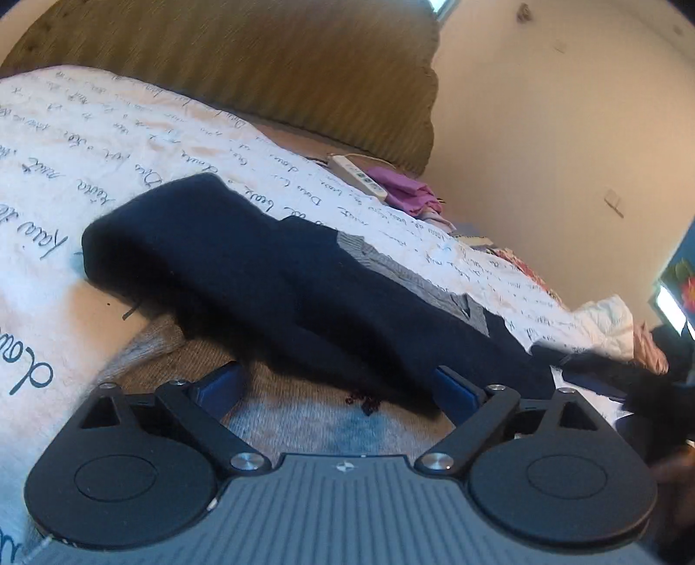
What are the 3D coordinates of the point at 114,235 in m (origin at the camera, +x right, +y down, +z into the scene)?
(-0.099, -0.025, 0.115)

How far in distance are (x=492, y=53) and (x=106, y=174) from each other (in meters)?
2.318

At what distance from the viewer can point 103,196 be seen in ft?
0.574

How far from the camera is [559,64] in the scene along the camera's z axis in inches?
54.13

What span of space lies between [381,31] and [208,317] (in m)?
1.247

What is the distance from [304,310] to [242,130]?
38.9cm

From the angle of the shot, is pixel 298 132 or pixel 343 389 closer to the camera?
pixel 343 389

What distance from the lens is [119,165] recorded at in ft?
0.696

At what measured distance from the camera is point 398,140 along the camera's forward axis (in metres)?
1.528

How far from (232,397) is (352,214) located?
12.57 inches

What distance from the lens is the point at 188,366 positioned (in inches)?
5.16

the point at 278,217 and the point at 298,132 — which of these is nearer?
the point at 278,217

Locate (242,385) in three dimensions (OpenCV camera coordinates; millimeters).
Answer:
(-44, 40, 132)

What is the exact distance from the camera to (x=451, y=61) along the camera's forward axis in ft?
4.493

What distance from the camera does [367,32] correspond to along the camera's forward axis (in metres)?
0.865

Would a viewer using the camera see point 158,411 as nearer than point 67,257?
Yes

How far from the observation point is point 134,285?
13.2cm

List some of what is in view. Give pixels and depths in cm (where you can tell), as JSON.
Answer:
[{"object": "headboard", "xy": [243, 60], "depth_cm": 69.2}, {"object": "grey ribbed collar", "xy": [391, 270]}, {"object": "grey-brown blanket", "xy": [303, 421], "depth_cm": 14.0}, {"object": "white remote control", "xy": [358, 175], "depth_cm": 76.9}, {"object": "quilt", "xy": [65, 183]}]
